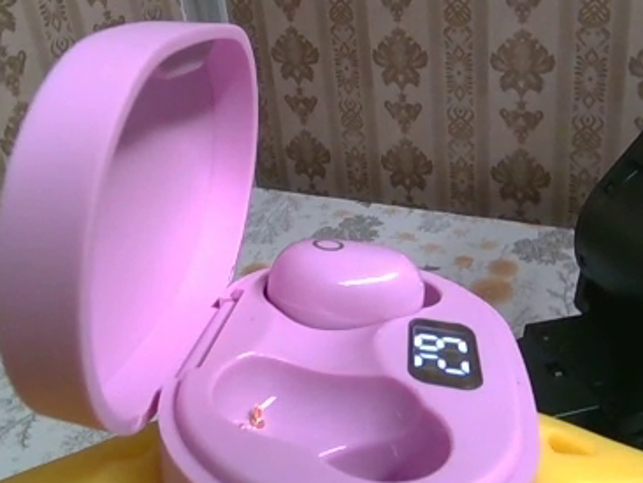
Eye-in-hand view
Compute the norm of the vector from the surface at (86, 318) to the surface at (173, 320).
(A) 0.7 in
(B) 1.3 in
(B)

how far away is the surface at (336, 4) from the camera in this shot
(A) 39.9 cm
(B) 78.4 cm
(B)

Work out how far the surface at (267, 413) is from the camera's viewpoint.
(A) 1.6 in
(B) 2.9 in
(B)

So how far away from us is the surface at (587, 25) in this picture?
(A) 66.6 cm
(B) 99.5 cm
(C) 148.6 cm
(A)

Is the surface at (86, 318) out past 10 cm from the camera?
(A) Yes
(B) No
(B)

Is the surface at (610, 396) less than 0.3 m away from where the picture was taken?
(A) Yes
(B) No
(A)

